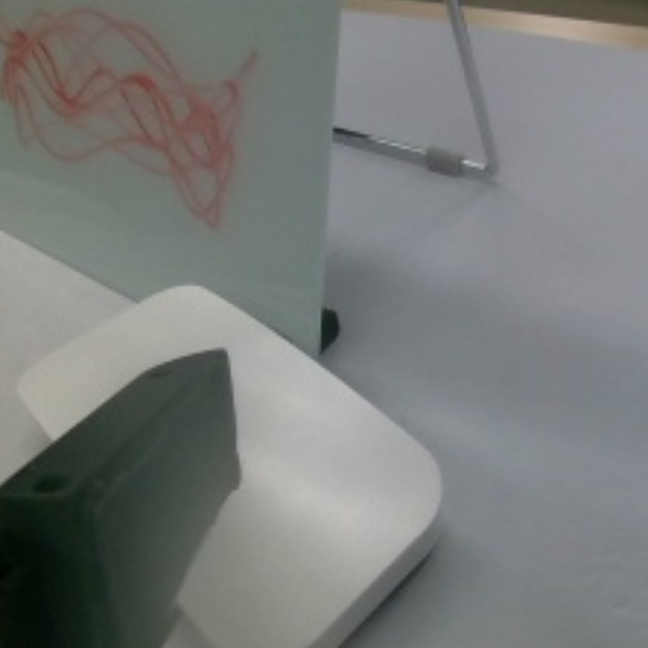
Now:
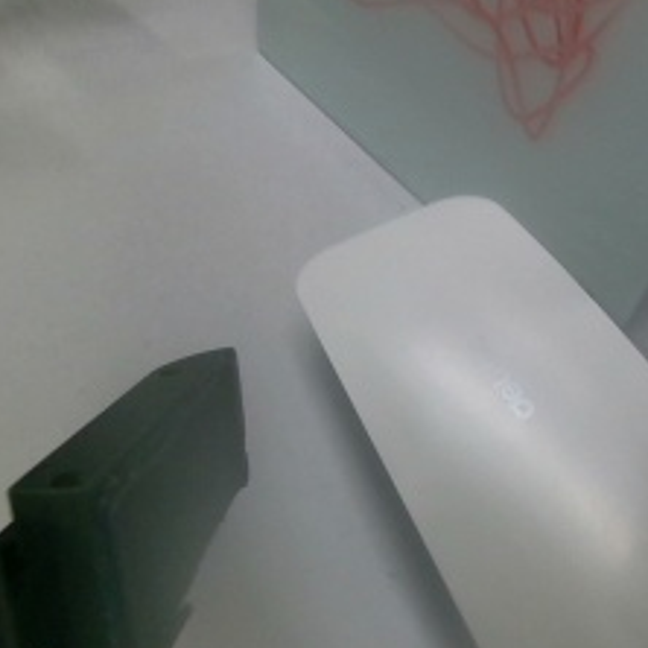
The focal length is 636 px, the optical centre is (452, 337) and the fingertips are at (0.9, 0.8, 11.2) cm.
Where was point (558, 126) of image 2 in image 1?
[227, 212]
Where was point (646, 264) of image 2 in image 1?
[311, 296]
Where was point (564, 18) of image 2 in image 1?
[207, 132]
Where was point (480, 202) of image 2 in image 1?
[183, 288]
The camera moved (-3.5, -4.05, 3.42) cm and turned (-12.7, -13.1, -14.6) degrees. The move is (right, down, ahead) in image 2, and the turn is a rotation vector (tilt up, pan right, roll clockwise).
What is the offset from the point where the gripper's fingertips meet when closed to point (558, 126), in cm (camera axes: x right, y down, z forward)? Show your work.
Same point in image 1: (227, 212)
Lens distortion: small
With the camera's turn undone = (227, 212) rotated by (12.7, 13.1, 14.6) degrees = (426, 30)
Disparity in x = 426 − 558 = -132 px
Pixels from centre = 426 − 452 = -26 px
Depth = (focal length × move right − pixels from centre × move ahead) ÷ disparity = (636 × (-3.5) − (-26) × 3.42) ÷ (-132) = (-2226 − (-88.92)) ÷ (-132) = -2137.08 ÷ (-132) = 16.2 cm
Right of the camera = (x − centre x) × depth ÷ focal length = (558 − 452) × 16.2 ÷ 636 = 2.7 cm
Down from the camera = (y − centre y) × depth ÷ focal length = (126 − 337) × 16.2 ÷ 636 = -5.4 cm
From the fingertips = (right, down, depth) − fingertips = (2.7, -5.4, 16.2) − (0.9, 0.8, 11.2) = (1.8, -6.2, 5.0) cm
Between the fingers? no
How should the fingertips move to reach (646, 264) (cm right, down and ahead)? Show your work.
Same point in image 1: (311, 296)
Lens distortion: small
With the camera's turn undone = (311, 296) rotated by (12.7, 13.1, 14.6) degrees = (488, 136)
Disparity in x = 488 − 646 = -158 px
Pixels from centre = 488 − 452 = 36 px
Depth = (focal length × move right − pixels from centre × move ahead) ÷ disparity = (636 × (-3.5) − 36 × 3.42) ÷ (-158) = (-2226 − 123.12) ÷ (-158) = -2349.12 ÷ (-158) = 14.9 cm
Right of the camera = (x − centre x) × depth ÷ focal length = (646 − 452) × 14.9 ÷ 636 = 4.5 cm
Down from the camera = (y − centre y) × depth ÷ focal length = (264 − 337) × 14.9 ÷ 636 = -1.7 cm
From the fingertips = (right, down, depth) − fingertips = (4.5, -1.7, 14.9) − (0.9, 0.8, 11.2) = (3.6, -2.5, 3.7) cm
Between the fingers? no
